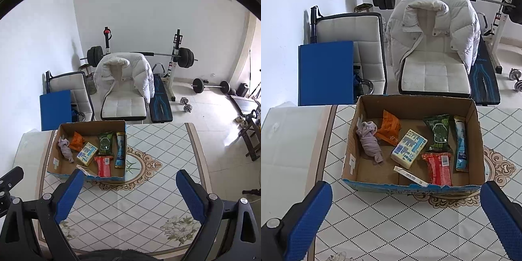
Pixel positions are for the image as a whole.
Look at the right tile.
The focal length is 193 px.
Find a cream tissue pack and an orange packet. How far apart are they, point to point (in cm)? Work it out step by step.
Cream tissue pack: pixel (408, 147), depth ≈ 53.1 cm
Orange packet: pixel (388, 128), depth ≈ 55.7 cm
Difference across the image ≈ 8.1 cm
Depth difference = 55.7 − 53.1 = 2.6 cm
Distance = √(difference across the image² + depth difference²) = √(8.1² + 2.6²) = 8.5 cm
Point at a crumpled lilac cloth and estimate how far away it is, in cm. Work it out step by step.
Pixel: (369, 139)
Edge pixels: (364, 121), (372, 158)
Size in the image = √((372 − 364)² + (158 − 121)²) = 38 px
True size ≈ 10.9 cm
Distance from the camera = focal length × true size ÷ size in the image = 193 × 10.9 ÷ 38 = 55.4 cm
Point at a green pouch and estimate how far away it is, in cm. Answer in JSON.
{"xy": [437, 133], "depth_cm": 54.4}
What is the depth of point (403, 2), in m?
1.015
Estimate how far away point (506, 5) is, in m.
1.412
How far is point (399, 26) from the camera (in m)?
1.122
